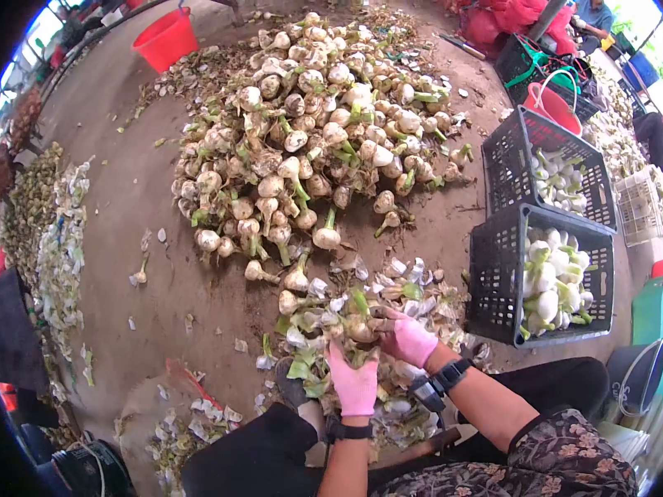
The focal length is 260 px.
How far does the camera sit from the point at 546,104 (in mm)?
501

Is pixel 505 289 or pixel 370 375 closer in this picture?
pixel 370 375

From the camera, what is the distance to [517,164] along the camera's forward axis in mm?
493

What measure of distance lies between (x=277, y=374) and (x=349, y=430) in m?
0.314

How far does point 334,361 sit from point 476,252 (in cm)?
46.5

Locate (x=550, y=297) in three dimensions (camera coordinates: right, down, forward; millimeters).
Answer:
(447, 105, 372)

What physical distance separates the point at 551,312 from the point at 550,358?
0.388 metres

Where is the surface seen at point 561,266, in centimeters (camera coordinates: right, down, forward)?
(52.2, 4.5, 40.3)

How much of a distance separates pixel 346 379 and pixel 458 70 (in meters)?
1.112

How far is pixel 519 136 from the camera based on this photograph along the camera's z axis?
0.461 meters

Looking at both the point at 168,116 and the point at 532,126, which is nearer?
the point at 532,126

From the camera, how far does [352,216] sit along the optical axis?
2.135 feet

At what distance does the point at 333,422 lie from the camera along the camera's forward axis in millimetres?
334

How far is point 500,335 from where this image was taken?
0.431 metres

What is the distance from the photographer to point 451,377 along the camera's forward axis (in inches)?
12.53

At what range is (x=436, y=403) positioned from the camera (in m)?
0.321

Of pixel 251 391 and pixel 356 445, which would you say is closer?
pixel 356 445

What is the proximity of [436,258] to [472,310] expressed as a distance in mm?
169

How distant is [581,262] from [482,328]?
1.066 ft

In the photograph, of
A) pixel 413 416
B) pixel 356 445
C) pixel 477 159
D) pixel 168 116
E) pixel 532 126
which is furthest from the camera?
pixel 168 116

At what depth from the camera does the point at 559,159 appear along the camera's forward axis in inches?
21.36

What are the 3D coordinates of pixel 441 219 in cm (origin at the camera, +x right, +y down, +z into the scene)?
(29.6, -7.9, 64.1)

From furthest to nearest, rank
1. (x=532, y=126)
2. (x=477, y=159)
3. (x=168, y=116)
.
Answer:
(x=168, y=116) > (x=477, y=159) > (x=532, y=126)
